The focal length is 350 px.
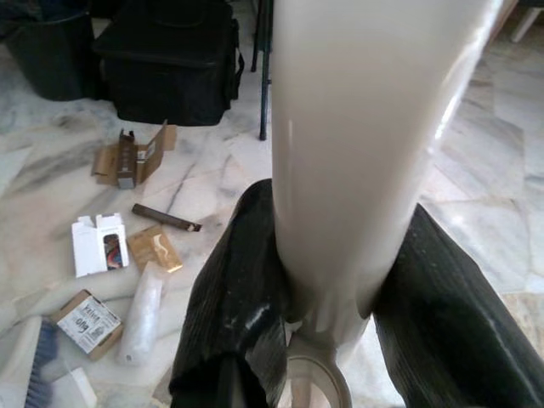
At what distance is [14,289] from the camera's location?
77.6 centimetres

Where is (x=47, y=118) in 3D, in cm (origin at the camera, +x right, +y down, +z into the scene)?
(-72.5, -26.3, 110.1)

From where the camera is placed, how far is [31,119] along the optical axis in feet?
3.57

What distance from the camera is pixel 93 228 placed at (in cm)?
82.4

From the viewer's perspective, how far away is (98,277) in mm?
804

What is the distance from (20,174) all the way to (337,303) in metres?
1.14

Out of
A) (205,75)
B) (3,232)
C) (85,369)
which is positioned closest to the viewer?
(85,369)

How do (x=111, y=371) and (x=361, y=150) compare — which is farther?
(x=111, y=371)

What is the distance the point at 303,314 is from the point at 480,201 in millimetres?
1275

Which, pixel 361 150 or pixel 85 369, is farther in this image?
pixel 85 369

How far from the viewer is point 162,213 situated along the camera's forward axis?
91.2cm

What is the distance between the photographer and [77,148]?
104.0 centimetres

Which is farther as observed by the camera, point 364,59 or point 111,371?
point 111,371

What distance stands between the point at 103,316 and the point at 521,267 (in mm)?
1113

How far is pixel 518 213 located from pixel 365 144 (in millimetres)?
1326

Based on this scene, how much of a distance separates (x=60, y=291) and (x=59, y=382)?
0.20 m

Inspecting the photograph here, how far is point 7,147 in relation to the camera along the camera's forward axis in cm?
100.4

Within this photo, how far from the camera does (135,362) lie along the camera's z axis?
0.71 m

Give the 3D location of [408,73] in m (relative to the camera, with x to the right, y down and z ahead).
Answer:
(0.025, -0.023, 0.063)

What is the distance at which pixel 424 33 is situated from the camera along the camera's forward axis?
59mm

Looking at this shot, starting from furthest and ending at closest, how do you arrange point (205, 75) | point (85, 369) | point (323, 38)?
point (205, 75) → point (85, 369) → point (323, 38)

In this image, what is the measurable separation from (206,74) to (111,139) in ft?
1.20

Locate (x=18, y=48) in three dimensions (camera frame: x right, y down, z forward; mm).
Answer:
(-744, -443, 1005)
